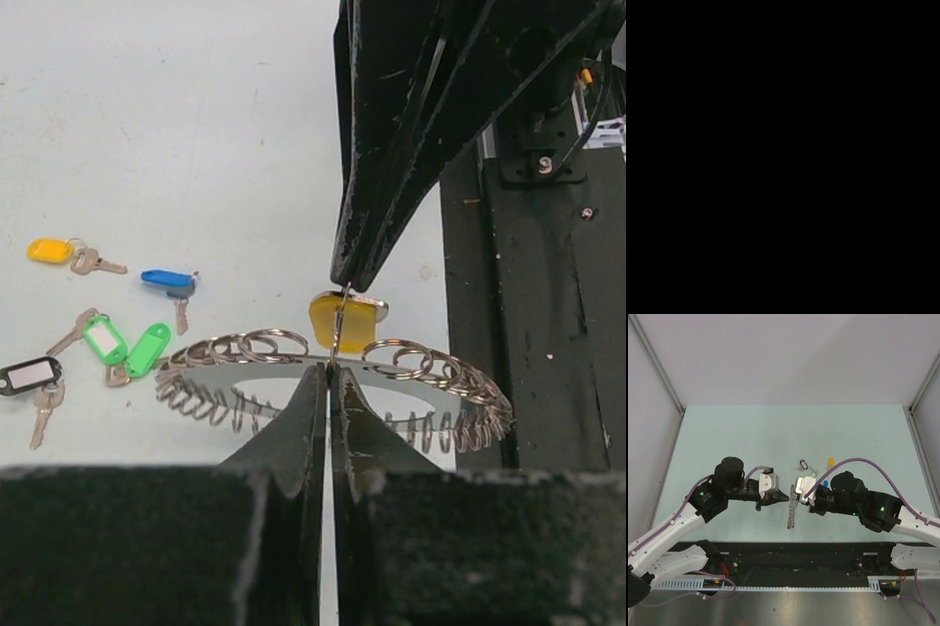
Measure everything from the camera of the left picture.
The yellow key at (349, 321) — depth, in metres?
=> 0.172 m
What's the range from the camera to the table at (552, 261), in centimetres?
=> 40.0 cm
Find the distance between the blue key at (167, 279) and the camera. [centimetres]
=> 42.6 cm
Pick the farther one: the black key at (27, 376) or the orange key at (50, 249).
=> the orange key
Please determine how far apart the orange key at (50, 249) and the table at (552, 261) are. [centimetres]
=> 43.1 cm
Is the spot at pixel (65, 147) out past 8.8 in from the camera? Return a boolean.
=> true
